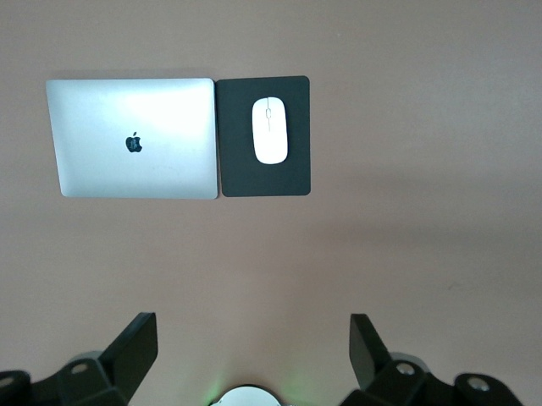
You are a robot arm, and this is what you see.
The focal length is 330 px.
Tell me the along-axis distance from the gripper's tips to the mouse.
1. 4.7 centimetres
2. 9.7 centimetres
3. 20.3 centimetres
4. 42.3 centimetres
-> 4
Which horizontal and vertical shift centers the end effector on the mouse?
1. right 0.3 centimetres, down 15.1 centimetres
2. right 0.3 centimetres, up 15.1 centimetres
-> 2
